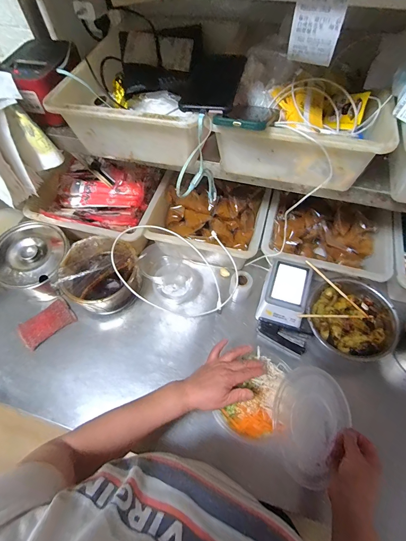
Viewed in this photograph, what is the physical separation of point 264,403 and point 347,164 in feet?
1.413

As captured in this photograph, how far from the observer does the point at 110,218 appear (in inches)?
29.95

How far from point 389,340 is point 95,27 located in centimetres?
95.1

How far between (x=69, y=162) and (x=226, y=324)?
2.001 feet

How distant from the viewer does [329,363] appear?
0.688 metres

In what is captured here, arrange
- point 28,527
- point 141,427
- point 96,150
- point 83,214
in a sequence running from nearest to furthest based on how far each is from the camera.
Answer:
point 28,527 < point 141,427 < point 96,150 < point 83,214

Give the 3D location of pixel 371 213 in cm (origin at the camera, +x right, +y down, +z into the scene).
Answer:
(44.4, -15.0, 78.8)

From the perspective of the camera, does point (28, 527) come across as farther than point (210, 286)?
No

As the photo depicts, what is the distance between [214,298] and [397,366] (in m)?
0.426

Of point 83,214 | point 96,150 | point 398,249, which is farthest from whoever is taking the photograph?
point 83,214

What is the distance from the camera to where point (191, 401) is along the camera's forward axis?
50.6 centimetres

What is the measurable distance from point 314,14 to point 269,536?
56.4 cm

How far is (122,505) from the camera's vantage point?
0.293 m

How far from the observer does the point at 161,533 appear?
287 mm

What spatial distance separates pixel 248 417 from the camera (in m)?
0.557

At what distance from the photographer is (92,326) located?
29.03 inches

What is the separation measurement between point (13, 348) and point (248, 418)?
54.7cm

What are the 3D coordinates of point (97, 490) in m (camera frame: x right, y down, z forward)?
(-0.100, 0.210, 0.299)

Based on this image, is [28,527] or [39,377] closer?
[28,527]

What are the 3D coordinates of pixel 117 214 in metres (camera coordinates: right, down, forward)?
(-0.217, -0.142, 0.759)

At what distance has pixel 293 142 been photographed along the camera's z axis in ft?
1.441

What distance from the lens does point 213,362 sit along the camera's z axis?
569mm
